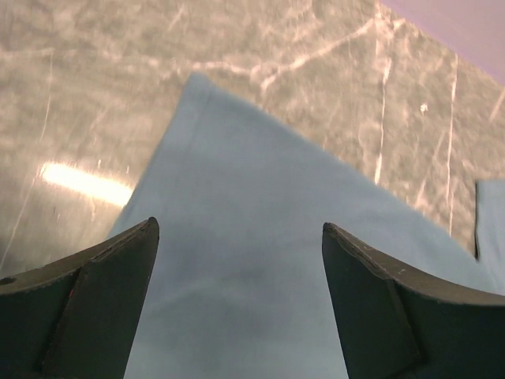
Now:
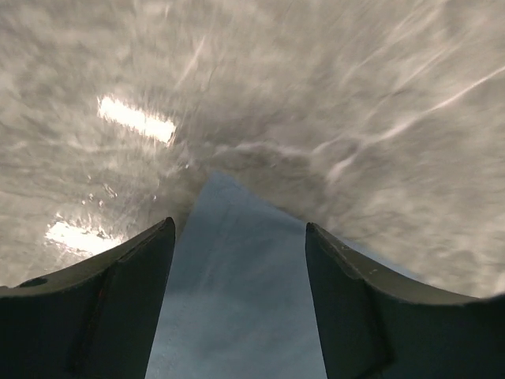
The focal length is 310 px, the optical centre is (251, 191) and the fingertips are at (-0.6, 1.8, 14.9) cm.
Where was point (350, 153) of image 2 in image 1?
[273, 73]
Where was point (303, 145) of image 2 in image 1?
[245, 67]
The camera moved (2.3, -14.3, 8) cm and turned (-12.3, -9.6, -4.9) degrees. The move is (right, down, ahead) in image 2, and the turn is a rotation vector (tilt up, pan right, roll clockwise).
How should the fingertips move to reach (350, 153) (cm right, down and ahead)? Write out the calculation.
Match in image 1: (273, 73)
Lens distortion: small
Without the rotation = (273, 73) rotated by (12.3, 9.6, 4.9) degrees = (347, -12)
Disparity in y = -12 − 153 = -165 px
Pixels from centre = -12 − 191 = -203 px
Depth = (focal length × move down − pixels from centre × move ahead) ÷ disparity = (310 × (-14.3) − (-203) × 8) ÷ (-165) = (-4433 − (-1624)) ÷ (-165) = -2809 ÷ (-165) = 17.0 cm
Right of the camera = (x − centre x) × depth ÷ focal length = (350 − 251) × 17.0 ÷ 310 = 5.4 cm
Down from the camera = (y − centre y) × depth ÷ focal length = (153 − 191) × 17.0 ÷ 310 = -2.1 cm
From the fingertips = (right, down, depth) − fingertips = (5.4, -2.1, 17.0) − (-0.6, 1.8, 14.9) = (6.0, -3.9, 2.1) cm
Between the fingers? no
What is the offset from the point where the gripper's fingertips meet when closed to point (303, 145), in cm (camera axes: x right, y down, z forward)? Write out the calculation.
Match in image 1: (245, 67)
Lens distortion: small
Without the rotation = (245, 67) rotated by (12.3, 9.6, 4.9) degrees = (315, -19)
Disparity in y = -19 − 145 = -164 px
Pixels from centre = -19 − 191 = -210 px
Depth = (focal length × move down − pixels from centre × move ahead) ÷ disparity = (310 × (-14.3) − (-210) × 8) ÷ (-164) = (-4433 − (-1680)) ÷ (-164) = -2753 ÷ (-164) = 16.8 cm
Right of the camera = (x − centre x) × depth ÷ focal length = (303 − 251) × 16.8 ÷ 310 = 2.8 cm
Down from the camera = (y − centre y) × depth ÷ focal length = (145 − 191) × 16.8 ÷ 310 = -2.5 cm
From the fingertips = (right, down, depth) − fingertips = (2.8, -2.5, 16.8) − (-0.6, 1.8, 14.9) = (3.4, -4.3, 1.9) cm
Between the fingers? no
